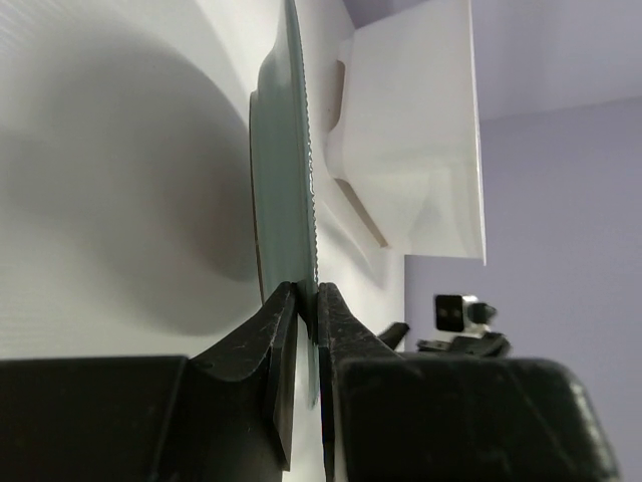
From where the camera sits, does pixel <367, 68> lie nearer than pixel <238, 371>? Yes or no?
no
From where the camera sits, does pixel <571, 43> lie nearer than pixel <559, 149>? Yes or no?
yes
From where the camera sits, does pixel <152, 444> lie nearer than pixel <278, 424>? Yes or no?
yes
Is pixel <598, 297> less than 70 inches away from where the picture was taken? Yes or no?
yes
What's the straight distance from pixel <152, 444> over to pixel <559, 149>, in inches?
37.3 inches
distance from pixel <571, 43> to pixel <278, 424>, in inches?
31.4 inches
